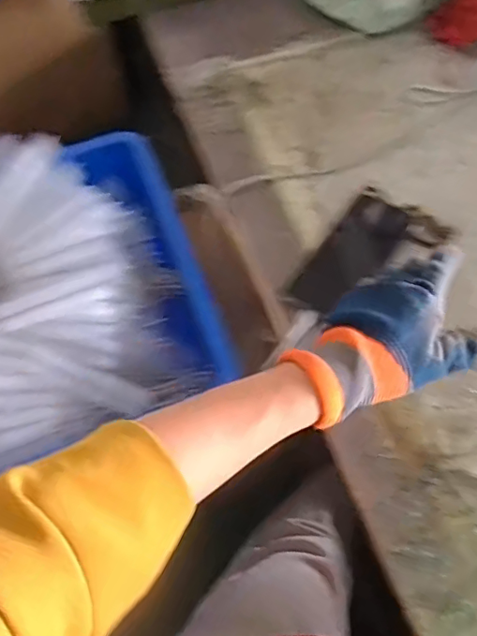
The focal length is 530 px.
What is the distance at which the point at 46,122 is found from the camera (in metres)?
1.67

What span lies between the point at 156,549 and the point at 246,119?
519 mm

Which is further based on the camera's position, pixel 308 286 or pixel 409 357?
pixel 308 286

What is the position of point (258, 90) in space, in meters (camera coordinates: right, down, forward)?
(0.024, -0.276, 0.672)

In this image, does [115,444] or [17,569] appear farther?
[115,444]

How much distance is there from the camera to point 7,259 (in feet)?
1.89

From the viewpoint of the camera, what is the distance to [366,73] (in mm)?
673

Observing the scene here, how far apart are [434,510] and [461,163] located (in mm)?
375

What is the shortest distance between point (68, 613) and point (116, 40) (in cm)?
161.9

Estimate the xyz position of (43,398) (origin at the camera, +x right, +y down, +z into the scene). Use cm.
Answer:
(-20.6, 8.6, 56.3)

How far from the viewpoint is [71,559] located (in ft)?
0.81

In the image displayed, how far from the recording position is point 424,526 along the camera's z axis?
410mm

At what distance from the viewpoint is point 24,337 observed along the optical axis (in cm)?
53.7

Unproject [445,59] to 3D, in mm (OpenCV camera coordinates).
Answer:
(251, -311, 665)

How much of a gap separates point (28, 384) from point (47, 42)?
4.051 feet

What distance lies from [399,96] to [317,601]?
613mm

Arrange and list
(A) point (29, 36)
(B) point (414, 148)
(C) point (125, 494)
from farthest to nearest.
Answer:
(A) point (29, 36) > (B) point (414, 148) > (C) point (125, 494)

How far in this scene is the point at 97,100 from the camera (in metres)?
1.68

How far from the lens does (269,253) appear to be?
0.55 m

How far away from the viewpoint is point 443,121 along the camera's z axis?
62.0 centimetres

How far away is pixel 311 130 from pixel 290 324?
0.26 meters

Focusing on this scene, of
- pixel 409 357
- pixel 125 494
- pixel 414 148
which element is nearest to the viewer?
pixel 125 494

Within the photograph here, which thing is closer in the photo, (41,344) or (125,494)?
(125,494)
